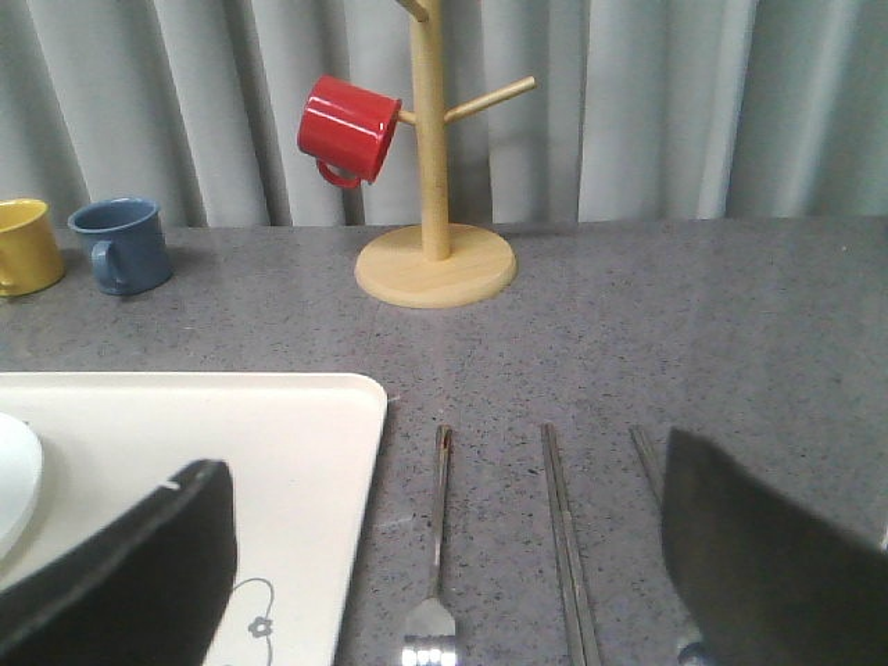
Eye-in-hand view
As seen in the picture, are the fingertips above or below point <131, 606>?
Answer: The fingertips appear above point <131, 606> in the picture.
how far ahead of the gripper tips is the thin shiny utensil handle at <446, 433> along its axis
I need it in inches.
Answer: Approximately 11.4 in.
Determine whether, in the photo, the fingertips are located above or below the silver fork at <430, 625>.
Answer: In the photo, the fingertips are above the silver fork at <430, 625>.
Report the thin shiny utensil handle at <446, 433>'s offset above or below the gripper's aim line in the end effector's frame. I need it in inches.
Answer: It's 6.1 in down.
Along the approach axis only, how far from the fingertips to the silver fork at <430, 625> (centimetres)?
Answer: Something like 16.0 cm.
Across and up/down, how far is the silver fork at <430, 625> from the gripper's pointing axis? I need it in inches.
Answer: It's 0.3 in left and 7.2 in down.
